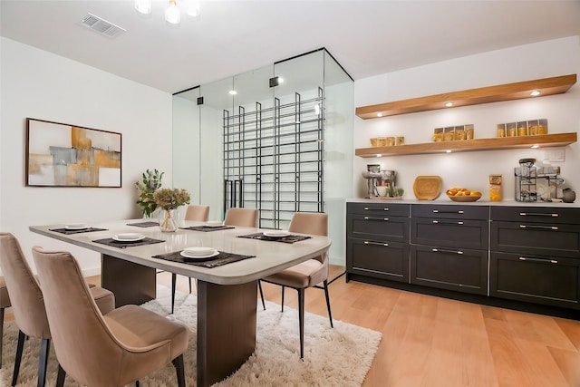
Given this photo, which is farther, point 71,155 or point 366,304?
point 71,155

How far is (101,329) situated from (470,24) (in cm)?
370

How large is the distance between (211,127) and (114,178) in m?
1.66

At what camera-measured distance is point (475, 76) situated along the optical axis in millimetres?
3404

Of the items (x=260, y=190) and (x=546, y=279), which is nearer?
(x=546, y=279)

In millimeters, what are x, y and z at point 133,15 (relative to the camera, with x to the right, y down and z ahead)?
(-1513, -1719, 2746)

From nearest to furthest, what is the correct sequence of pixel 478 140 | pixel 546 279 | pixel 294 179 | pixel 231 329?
pixel 231 329
pixel 546 279
pixel 478 140
pixel 294 179

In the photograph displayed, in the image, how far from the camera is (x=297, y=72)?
12.2ft

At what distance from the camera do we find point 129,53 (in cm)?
348

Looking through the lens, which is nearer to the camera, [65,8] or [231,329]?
[231,329]

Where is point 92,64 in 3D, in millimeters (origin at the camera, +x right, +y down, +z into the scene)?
(-2653, -1732, 3818)

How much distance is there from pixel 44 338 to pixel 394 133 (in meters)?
3.97

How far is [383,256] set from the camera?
337 cm

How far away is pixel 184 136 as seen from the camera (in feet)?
16.2

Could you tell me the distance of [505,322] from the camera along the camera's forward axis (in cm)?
253

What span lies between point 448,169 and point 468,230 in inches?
37.2

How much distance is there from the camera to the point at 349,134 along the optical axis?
4.14 metres

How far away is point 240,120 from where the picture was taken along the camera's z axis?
4566mm

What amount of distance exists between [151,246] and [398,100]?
11.6 feet

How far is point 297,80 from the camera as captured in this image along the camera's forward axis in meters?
3.84

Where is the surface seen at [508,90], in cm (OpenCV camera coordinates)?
(234, -110, 303)

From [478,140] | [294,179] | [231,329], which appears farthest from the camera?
[294,179]

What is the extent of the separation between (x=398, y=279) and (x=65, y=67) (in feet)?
16.1
